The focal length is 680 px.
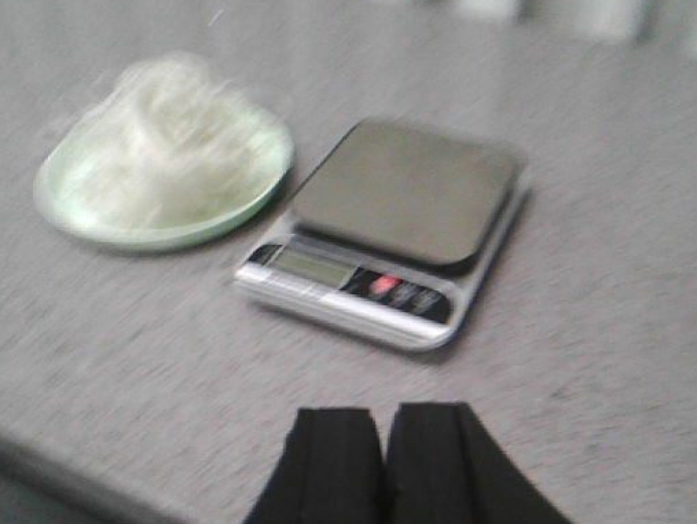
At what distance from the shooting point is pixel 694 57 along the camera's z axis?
2.322 ft

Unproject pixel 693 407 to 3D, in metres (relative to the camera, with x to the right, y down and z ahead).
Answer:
(0.194, 0.082, 0.377)

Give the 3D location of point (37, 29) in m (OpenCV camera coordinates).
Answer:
(-0.343, -0.256, 0.769)

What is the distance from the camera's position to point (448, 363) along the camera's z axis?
0.40 meters

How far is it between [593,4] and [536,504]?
772 millimetres

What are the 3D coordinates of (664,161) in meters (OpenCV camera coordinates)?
(0.265, -0.084, 0.565)

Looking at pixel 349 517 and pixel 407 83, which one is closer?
pixel 349 517

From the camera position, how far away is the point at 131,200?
1.536 ft

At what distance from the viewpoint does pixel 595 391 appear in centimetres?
38.7

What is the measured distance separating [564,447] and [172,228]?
293mm

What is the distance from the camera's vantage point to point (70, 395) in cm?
39.2

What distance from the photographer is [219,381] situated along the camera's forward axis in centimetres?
39.7

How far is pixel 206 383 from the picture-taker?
0.40 metres

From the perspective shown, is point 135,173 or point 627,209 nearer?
point 135,173

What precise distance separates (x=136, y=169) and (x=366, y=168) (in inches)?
6.26

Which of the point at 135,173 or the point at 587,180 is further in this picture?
the point at 587,180

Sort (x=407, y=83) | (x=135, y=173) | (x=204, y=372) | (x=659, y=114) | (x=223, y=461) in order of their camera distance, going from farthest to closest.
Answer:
(x=407, y=83), (x=659, y=114), (x=135, y=173), (x=204, y=372), (x=223, y=461)

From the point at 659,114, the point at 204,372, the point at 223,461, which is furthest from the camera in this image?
the point at 659,114

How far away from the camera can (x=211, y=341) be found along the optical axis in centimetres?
42.1

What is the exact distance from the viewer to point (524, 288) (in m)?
0.45

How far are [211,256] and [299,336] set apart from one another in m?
0.10

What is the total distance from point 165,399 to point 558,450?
0.22 m

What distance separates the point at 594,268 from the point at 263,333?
231 millimetres
